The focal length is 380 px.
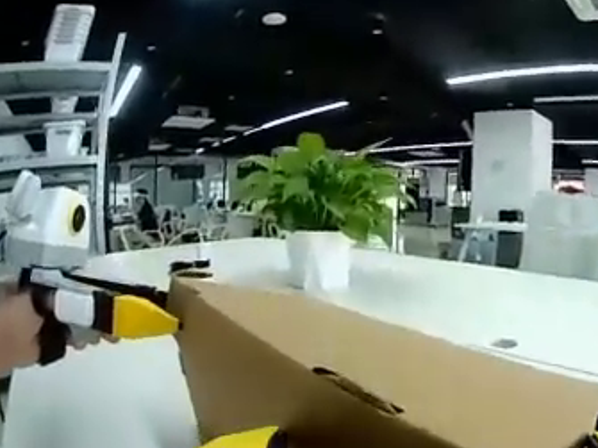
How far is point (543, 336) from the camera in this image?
0.442m

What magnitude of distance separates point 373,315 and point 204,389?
1.390ft

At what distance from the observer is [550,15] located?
2.216 meters

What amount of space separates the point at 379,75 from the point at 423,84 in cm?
58.4

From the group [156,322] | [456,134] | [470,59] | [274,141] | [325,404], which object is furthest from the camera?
[274,141]

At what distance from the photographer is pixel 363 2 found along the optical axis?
9.049 feet

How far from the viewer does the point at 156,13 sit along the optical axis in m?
2.949

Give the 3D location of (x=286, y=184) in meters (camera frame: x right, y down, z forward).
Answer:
(-0.026, -0.077, 0.742)

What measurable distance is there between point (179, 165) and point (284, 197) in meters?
5.858

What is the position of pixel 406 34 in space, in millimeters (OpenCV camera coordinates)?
(879, -1834, 3180)

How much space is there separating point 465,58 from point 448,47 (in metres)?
0.275

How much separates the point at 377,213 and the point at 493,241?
3.543 m

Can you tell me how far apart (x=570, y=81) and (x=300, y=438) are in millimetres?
4931

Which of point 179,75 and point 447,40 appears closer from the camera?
point 447,40

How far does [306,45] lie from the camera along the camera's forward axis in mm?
3644

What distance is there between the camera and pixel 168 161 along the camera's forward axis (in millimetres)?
6078

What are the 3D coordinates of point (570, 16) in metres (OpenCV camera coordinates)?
(1.976, -1.809, 2.128)

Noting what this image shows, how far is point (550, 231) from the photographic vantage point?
93.7 cm

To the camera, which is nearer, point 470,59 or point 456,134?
point 470,59

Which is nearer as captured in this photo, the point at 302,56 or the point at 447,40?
the point at 447,40

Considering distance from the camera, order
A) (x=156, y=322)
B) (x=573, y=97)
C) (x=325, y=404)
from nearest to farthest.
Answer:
(x=325, y=404)
(x=156, y=322)
(x=573, y=97)

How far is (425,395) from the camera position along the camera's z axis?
101 millimetres

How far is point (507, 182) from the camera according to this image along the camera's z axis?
4853 mm
